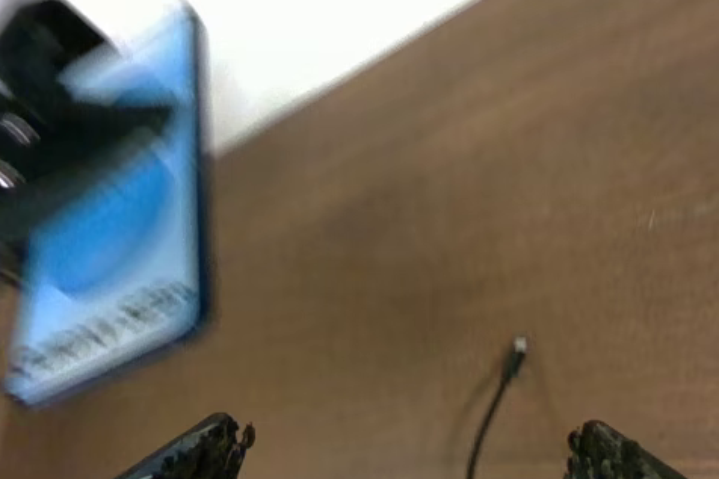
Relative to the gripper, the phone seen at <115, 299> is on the left.
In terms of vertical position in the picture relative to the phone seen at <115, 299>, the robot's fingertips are further down.
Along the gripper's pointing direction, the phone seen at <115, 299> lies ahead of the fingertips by 0.054 meters.
